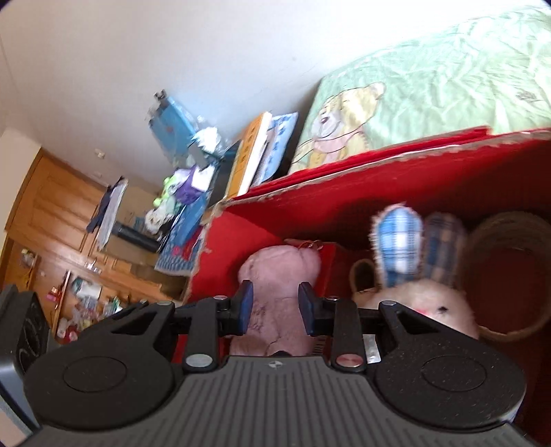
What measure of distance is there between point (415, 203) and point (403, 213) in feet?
0.072

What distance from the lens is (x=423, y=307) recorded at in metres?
0.113

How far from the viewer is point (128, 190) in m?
1.076

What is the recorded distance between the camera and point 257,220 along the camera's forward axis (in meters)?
0.267

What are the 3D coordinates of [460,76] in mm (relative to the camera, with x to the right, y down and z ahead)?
(251, -200, 238)

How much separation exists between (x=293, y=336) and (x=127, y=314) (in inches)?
5.51

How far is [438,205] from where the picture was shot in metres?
0.142

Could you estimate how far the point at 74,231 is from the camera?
6.164 feet

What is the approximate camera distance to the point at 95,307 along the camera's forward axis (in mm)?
1946

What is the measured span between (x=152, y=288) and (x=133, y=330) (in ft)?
7.782

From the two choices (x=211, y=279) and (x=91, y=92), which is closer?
(x=211, y=279)

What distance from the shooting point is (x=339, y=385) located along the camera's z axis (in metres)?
0.047

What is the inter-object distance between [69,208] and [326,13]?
2544mm

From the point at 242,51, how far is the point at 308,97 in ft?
0.667

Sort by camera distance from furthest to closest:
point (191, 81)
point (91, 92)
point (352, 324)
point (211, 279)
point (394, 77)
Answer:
point (91, 92), point (191, 81), point (394, 77), point (211, 279), point (352, 324)

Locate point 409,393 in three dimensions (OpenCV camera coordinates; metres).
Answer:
(0.029, 0.037, 0.041)

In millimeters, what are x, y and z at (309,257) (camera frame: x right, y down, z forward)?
(28, 29, 216)

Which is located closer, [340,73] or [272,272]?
[272,272]

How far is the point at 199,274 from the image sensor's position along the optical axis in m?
0.234

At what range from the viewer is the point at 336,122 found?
15.65 inches

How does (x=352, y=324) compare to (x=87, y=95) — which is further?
(x=87, y=95)

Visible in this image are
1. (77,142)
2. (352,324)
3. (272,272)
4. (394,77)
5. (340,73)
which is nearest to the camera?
(352,324)

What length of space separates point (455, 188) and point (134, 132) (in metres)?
1.203
